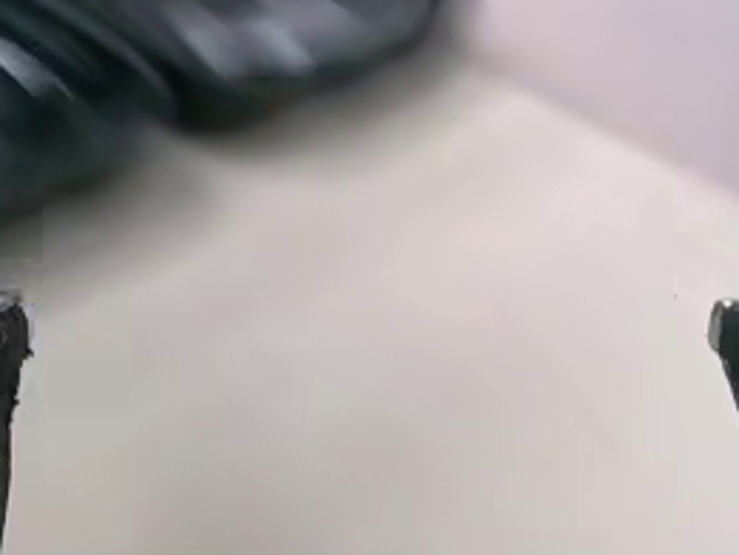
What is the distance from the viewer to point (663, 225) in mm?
366

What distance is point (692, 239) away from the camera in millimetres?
362

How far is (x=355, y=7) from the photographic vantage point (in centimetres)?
39.1

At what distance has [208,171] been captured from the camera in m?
0.330

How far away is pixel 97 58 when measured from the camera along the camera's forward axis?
1.043 ft

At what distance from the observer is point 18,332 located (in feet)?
0.321

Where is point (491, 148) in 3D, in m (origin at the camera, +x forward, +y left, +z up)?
(0.383, -0.041, 0.044)

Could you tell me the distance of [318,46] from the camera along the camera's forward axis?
36.0cm

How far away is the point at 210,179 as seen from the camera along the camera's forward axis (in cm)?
32.6

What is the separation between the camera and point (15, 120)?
297 mm
